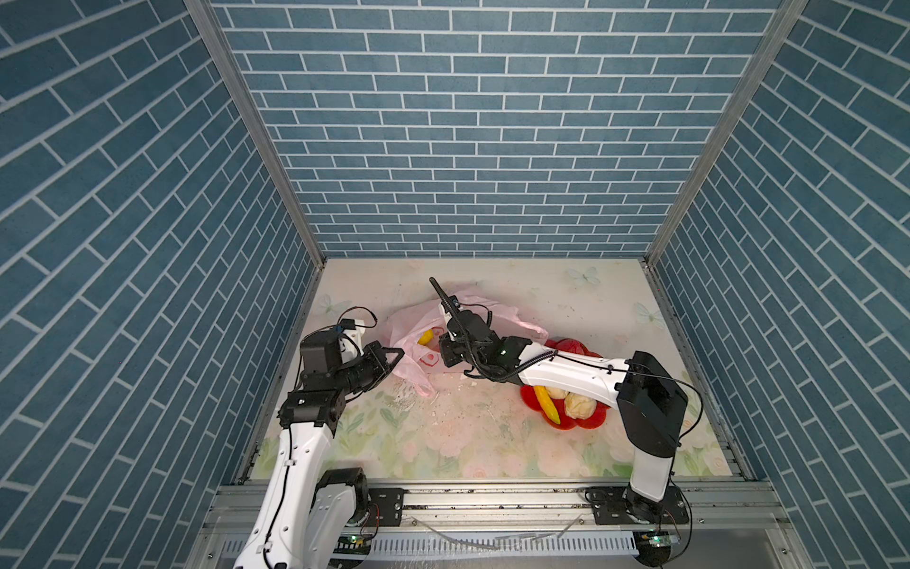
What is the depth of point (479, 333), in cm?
64.7
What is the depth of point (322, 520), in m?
0.550
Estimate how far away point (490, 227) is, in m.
1.170
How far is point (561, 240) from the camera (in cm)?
122.1
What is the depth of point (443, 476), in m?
0.797
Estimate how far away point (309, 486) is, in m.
0.474
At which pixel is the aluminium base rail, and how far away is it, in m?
(406, 525), 0.737 m
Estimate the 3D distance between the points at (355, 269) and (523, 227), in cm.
59.7
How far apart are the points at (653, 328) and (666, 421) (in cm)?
64.9
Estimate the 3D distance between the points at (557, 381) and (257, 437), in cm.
80.0
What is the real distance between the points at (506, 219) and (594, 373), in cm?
72.1
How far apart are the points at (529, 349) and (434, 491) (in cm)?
42.8
